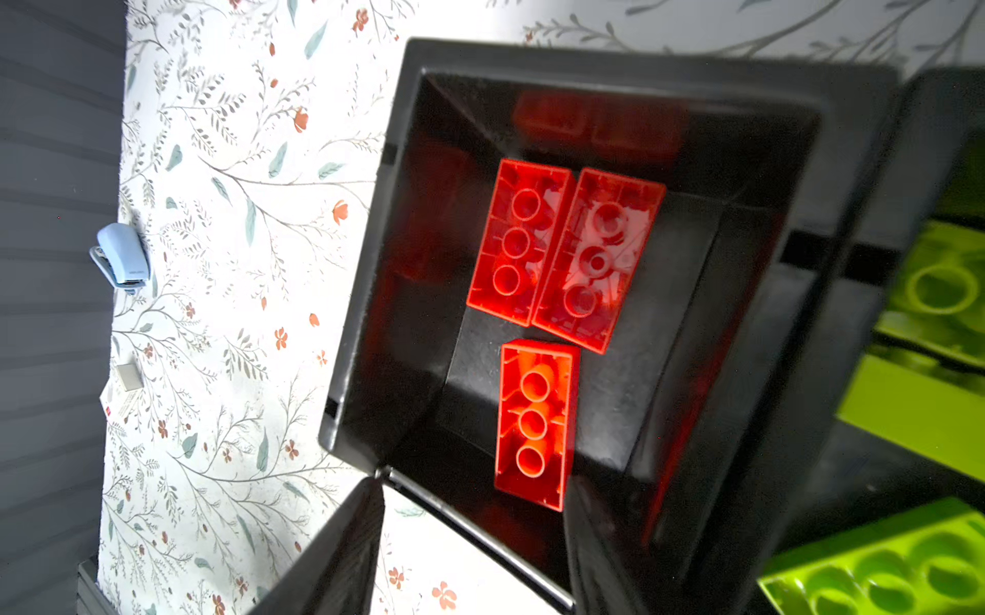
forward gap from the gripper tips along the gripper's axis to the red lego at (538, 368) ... 5.7 cm
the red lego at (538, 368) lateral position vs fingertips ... right 2.5 cm
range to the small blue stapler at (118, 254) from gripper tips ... 41.5 cm
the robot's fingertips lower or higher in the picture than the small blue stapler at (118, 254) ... lower
